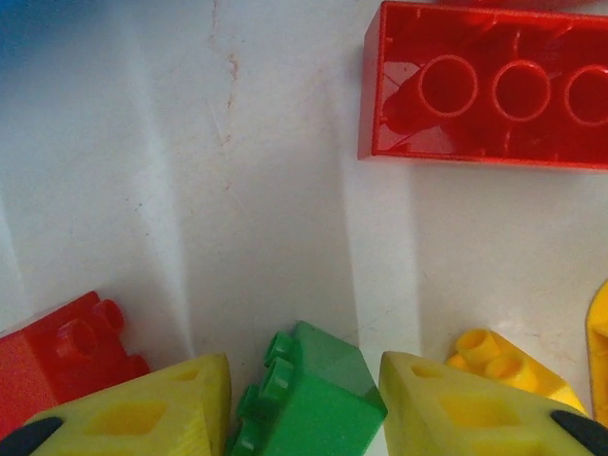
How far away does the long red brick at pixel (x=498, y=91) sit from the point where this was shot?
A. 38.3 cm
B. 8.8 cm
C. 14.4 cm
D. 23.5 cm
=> B
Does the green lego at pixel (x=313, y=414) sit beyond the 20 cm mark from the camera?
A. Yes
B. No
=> B
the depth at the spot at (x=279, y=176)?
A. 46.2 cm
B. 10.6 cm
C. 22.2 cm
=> B
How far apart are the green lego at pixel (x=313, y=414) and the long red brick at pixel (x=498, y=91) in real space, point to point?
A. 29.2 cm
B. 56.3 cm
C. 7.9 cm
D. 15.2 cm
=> C
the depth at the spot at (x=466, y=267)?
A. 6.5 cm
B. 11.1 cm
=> B
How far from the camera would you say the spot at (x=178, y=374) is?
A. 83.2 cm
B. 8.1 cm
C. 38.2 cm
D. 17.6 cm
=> B
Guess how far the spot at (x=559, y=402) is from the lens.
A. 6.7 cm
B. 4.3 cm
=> A
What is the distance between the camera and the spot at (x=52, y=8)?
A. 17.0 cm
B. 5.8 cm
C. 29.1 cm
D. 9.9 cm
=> D
